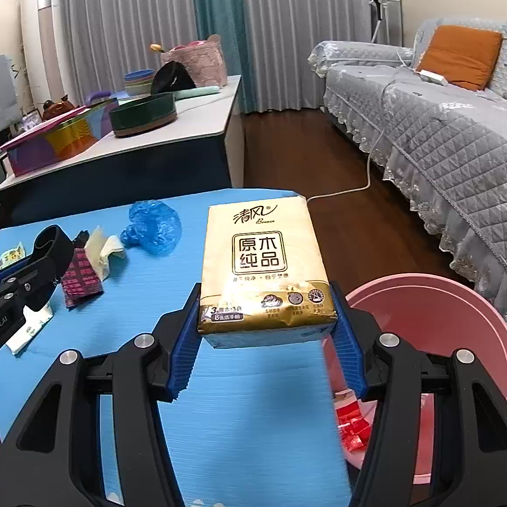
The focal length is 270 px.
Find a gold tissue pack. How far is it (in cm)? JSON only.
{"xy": [264, 293], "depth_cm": 10.3}
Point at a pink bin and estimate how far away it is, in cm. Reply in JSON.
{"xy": [435, 313], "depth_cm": 29.7}
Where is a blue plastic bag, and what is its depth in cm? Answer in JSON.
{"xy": [155, 227], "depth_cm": 34.2}
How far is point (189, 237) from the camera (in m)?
0.350
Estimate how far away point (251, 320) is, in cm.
9.6
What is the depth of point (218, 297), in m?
0.103
